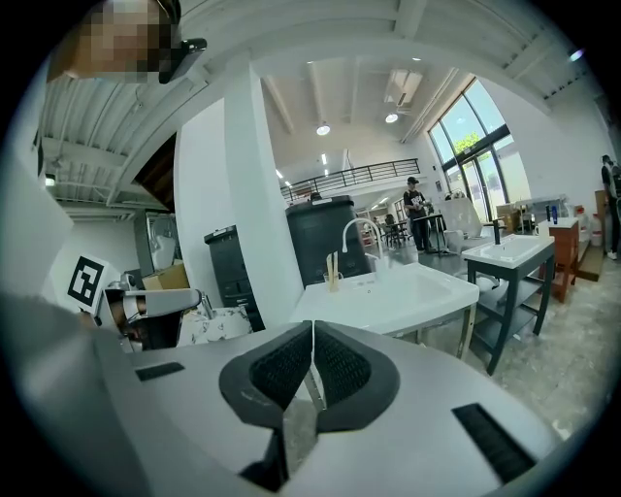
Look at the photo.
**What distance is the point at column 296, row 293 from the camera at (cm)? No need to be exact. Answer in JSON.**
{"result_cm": 80}

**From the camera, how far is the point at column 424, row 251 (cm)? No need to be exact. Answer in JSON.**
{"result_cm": 267}

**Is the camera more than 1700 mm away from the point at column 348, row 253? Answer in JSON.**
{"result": false}

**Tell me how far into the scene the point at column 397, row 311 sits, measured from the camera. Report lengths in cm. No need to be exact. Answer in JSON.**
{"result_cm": 43}

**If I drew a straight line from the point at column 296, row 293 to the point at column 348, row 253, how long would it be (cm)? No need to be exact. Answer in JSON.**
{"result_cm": 45}

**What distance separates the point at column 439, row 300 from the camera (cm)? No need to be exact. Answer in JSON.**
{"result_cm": 39}

